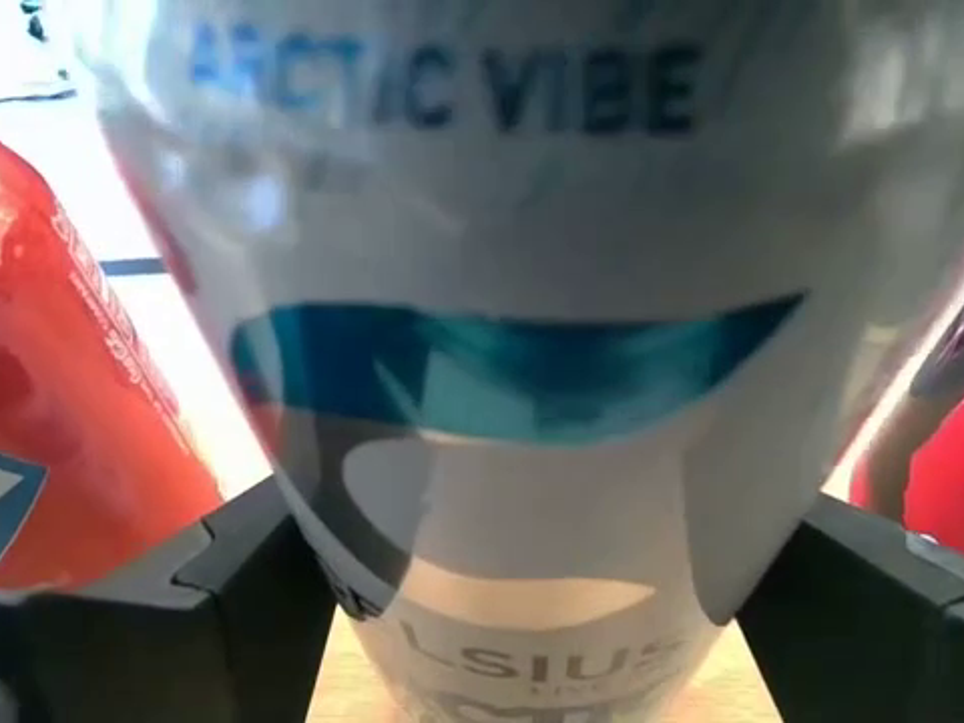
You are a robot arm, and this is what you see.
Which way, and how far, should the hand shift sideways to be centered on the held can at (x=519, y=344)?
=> 0.3 inches left.
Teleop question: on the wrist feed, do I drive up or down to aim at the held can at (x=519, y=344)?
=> Up.
